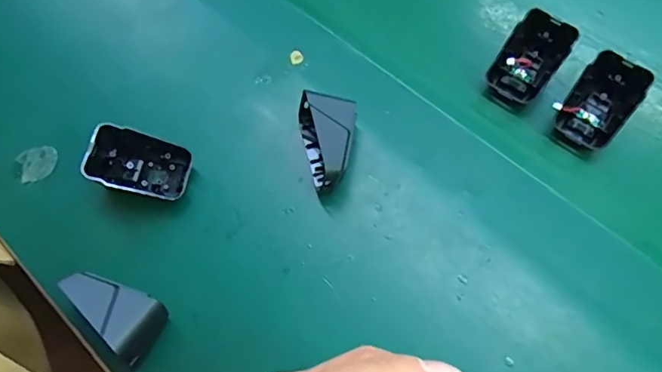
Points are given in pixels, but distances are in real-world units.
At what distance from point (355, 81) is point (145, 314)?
0.228 m

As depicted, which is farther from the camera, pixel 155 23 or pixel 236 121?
pixel 155 23

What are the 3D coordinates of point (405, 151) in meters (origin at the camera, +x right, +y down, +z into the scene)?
(0.057, -0.027, 0.392)

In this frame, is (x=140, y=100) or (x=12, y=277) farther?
(x=140, y=100)

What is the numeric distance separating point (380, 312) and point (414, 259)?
0.142 ft

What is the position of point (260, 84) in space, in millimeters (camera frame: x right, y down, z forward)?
(-56, -81, 407)

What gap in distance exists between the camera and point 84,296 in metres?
0.317

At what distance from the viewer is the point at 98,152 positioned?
36.7 centimetres

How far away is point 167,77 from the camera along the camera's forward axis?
0.439m

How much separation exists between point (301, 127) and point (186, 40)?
0.140 meters

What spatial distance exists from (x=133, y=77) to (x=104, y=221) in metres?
0.144

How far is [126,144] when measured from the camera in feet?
1.257

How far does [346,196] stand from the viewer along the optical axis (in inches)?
14.67

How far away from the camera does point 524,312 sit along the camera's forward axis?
33.7 cm

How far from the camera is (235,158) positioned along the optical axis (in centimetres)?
40.0

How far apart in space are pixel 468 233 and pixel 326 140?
0.386ft

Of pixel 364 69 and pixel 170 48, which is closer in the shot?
pixel 364 69

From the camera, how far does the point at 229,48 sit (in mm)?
430

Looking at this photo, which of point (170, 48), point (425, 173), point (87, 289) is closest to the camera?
point (87, 289)

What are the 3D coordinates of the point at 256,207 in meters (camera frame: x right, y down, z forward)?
(-0.055, 0.016, 0.381)

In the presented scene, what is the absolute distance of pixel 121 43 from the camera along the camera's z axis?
47.1 cm

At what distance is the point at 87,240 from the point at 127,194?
45 mm

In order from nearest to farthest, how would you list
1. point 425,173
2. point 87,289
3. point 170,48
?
point 87,289
point 425,173
point 170,48
